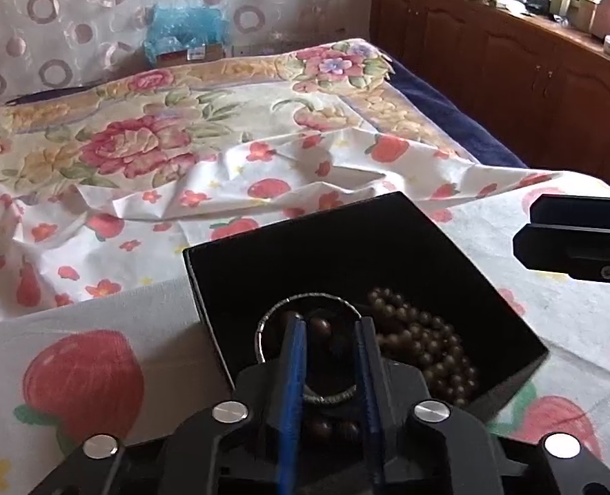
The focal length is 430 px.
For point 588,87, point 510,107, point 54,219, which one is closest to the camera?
point 54,219

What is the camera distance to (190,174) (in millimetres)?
792

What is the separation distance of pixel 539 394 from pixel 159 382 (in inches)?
8.25

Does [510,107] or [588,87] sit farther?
[510,107]

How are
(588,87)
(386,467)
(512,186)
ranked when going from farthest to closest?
(588,87) > (512,186) > (386,467)

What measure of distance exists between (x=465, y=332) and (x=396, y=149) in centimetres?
60.5

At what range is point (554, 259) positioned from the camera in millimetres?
134

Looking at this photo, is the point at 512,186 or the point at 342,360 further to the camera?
the point at 512,186

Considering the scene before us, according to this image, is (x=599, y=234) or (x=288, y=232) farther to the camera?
(x=288, y=232)

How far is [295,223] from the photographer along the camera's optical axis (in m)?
0.218

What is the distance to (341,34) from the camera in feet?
6.539

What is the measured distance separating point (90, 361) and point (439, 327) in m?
0.195

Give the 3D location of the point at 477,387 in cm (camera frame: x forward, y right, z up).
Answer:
(19.4, 8.6, -7.2)

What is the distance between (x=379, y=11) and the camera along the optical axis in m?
1.930

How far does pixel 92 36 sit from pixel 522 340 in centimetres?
196.5

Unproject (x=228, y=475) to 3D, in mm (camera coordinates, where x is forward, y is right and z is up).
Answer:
(65, -14, -40)

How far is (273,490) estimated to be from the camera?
0.214 feet

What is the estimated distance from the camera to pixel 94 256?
62.0 centimetres

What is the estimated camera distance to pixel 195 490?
5.8 centimetres

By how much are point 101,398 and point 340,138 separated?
722 millimetres

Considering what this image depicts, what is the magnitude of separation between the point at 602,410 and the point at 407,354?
13.1 cm

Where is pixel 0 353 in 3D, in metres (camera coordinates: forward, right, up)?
(0.210, -0.191, -0.068)

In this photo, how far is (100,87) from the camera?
1111mm
